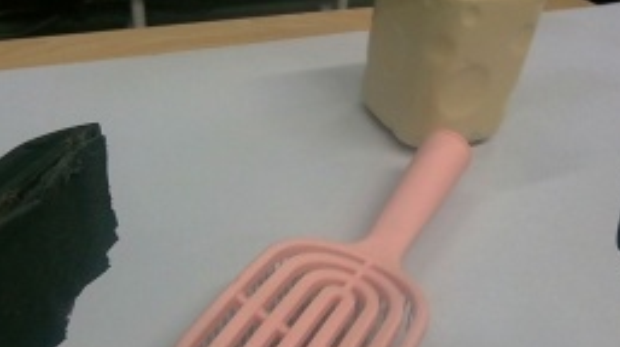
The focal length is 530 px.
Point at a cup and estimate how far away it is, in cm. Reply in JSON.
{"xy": [452, 44], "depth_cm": 29.9}
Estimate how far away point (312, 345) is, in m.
0.188
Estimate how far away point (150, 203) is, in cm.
28.6
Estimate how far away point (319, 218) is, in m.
0.290
